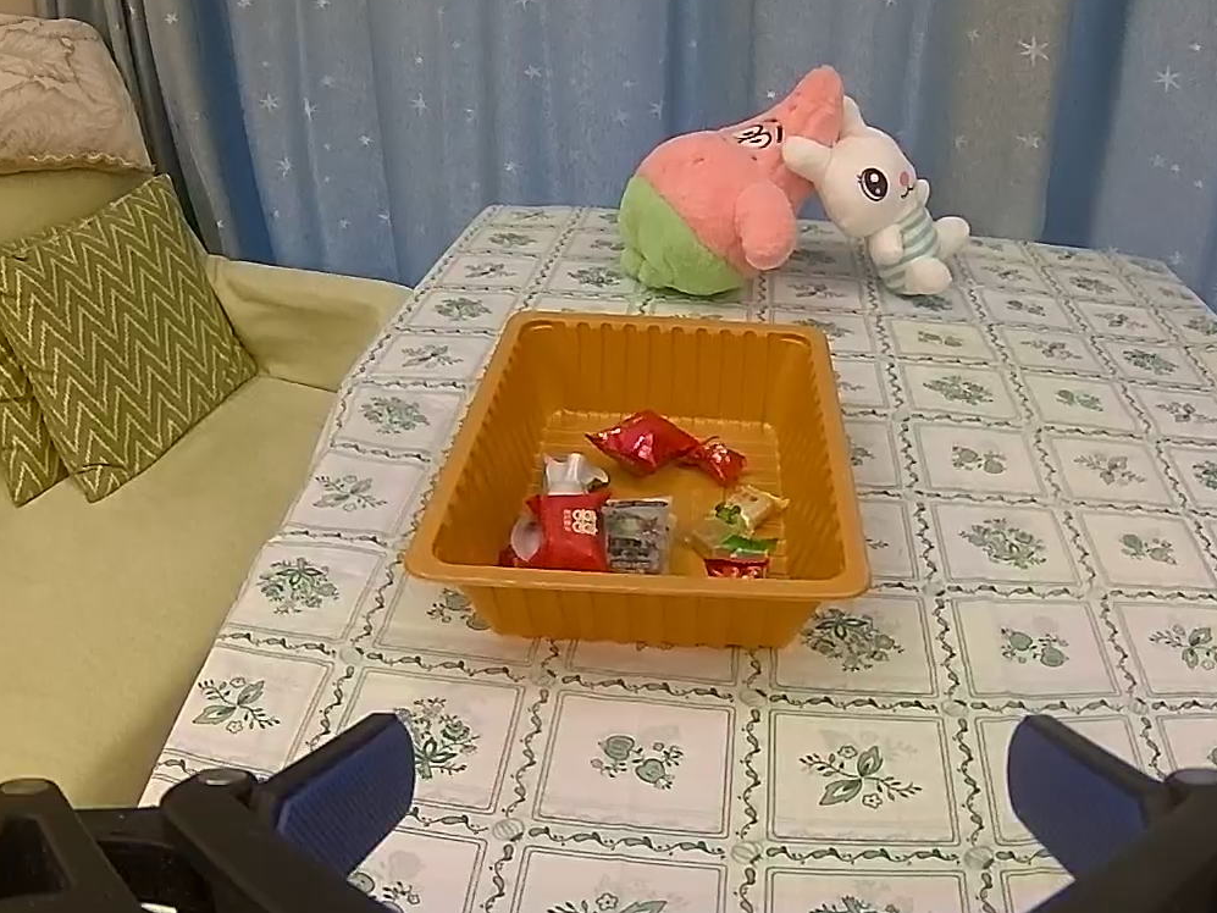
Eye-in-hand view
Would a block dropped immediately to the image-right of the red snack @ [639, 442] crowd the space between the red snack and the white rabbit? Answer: Yes.
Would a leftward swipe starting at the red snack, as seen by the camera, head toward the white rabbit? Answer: No.
